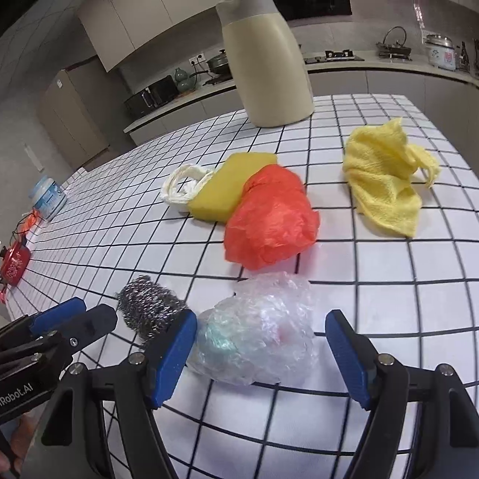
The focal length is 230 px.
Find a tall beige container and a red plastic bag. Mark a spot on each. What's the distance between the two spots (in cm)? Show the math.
Tall beige container: at (266, 63), depth ≈ 25.3 cm
Red plastic bag: at (272, 225), depth ≈ 14.0 cm
Difference across the image ≈ 26.9 cm
Depth difference = 25.3 - 14.0 = 11.3 cm
Distance = √(difference across the image² + depth difference²) = √(26.9² + 11.3²) = 29.2 cm
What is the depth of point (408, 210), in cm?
15.1
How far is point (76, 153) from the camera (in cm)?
164.4
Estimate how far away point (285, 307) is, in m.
0.107
